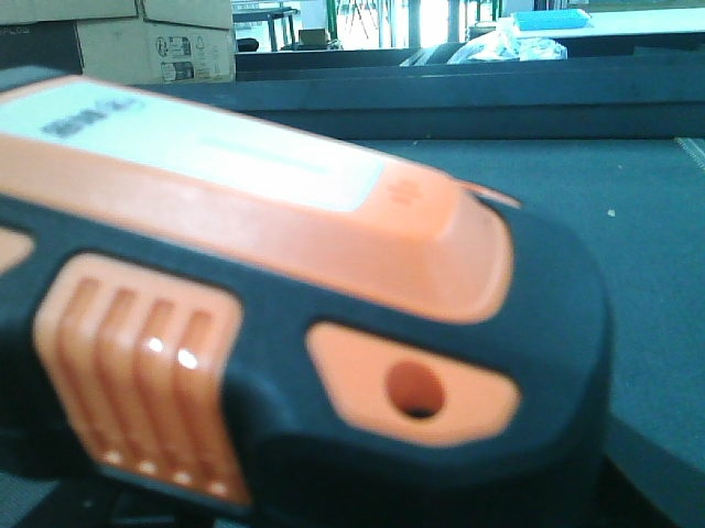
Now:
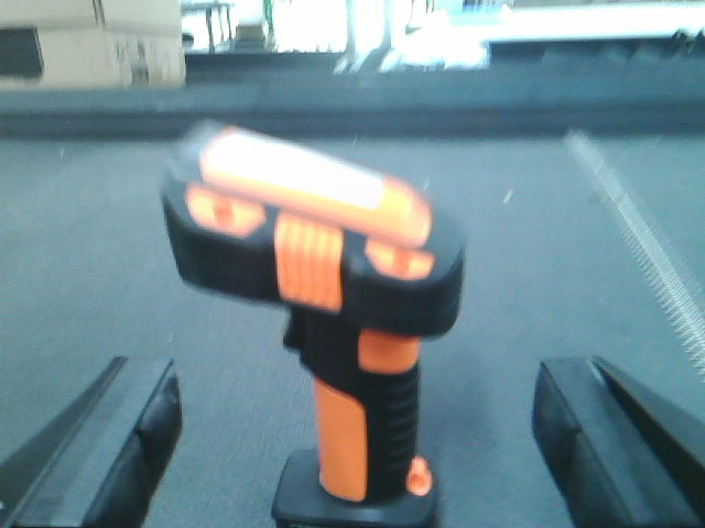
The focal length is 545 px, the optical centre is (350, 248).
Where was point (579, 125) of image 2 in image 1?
[696, 123]
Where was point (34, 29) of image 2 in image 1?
[74, 21]
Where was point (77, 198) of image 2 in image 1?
hidden
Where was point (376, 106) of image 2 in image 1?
[442, 100]
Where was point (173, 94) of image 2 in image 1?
[212, 88]
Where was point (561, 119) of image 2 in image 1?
[672, 115]
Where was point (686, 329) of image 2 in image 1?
out of view
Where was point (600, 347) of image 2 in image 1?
out of view
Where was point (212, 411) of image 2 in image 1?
hidden
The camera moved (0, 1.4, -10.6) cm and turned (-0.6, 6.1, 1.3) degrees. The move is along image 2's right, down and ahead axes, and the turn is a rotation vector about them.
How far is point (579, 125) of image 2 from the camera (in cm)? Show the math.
Match in image 1: (696, 123)
Lens distortion: small
With the camera's turn undone = (696, 123) rotated by (0.6, -6.1, -1.3) degrees = (617, 118)
Parallax in x = 617 − 579 = 38 px
Pixels from centre = 617 − 350 = 267 px
Depth = (focal length × move right − pixels from centre × move ahead) / parallax = (545 × 0 − 267 × (-10.6)) / 38 = (0 − (-2830.2)) / 38 = 2830.2 / 38 = 74.5 cm
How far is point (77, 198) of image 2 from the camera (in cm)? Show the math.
Match in image 1: hidden, so can't triangulate
Depth ≈ 65.8 cm
